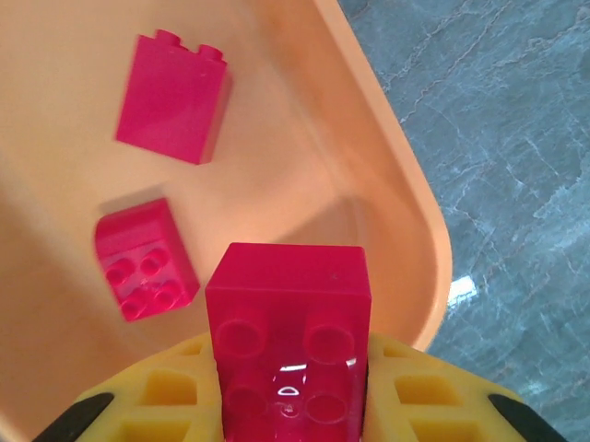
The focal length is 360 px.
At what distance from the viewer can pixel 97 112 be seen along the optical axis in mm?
159

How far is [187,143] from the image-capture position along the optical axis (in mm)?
133

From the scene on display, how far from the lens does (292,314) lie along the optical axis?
0.07 metres

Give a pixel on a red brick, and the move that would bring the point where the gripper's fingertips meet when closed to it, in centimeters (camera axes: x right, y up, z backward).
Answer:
[288, 313], offset (-0.2, 1.8, 2.8)

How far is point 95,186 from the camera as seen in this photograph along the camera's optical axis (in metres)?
0.17

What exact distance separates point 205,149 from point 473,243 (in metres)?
0.14

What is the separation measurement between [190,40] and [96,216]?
9.2 cm

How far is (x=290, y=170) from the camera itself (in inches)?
6.57

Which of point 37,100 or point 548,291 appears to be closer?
point 37,100

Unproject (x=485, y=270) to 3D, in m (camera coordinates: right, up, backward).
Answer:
(0.097, -0.027, -0.186)

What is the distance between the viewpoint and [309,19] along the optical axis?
0.11 metres

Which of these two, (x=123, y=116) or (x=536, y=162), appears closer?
(x=123, y=116)

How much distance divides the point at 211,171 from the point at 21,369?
104mm

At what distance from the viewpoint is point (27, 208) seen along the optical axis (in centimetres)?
16.4

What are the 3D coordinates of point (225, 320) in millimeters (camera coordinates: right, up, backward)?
(-13, -19, -65)

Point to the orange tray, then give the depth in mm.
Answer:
[433,249], 119 mm

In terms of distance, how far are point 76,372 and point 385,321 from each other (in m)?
0.13

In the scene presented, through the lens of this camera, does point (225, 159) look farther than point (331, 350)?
Yes

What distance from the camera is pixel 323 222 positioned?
0.17 m
